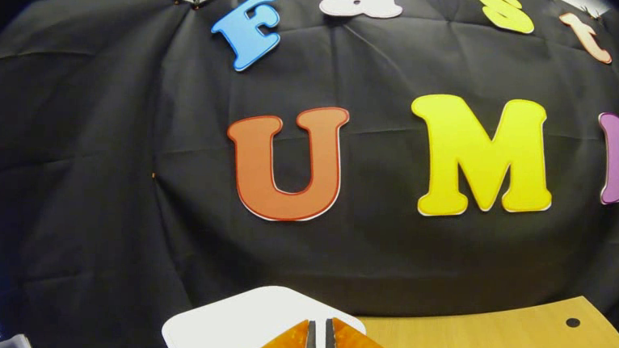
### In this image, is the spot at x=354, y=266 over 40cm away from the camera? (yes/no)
yes

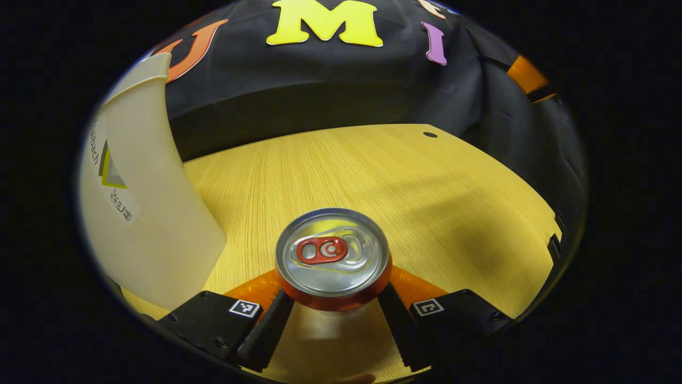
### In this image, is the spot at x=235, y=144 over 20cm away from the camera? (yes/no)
yes

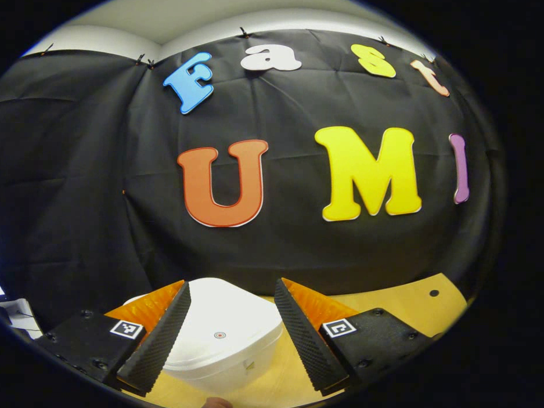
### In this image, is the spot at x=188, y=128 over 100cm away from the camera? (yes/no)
no

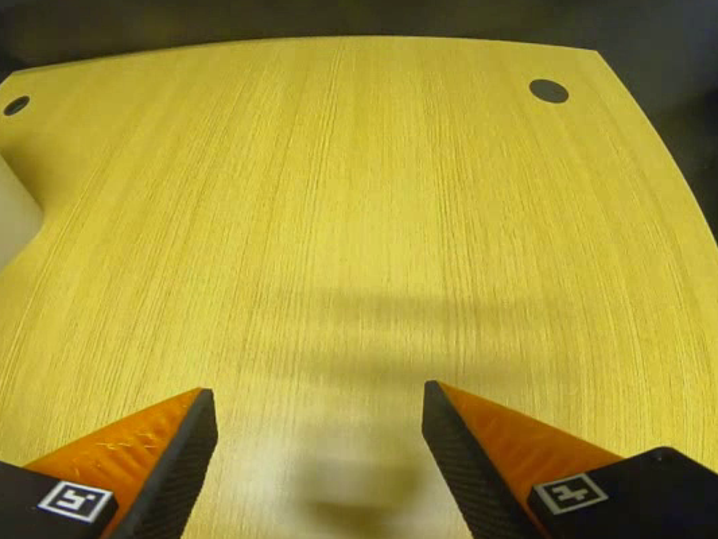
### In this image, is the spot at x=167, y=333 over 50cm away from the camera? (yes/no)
no

